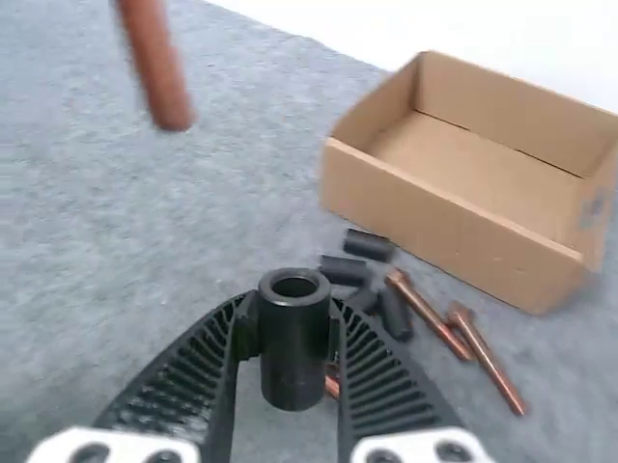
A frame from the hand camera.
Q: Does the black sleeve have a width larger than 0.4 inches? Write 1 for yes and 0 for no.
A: 1
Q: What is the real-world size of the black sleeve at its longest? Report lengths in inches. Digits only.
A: 1.7
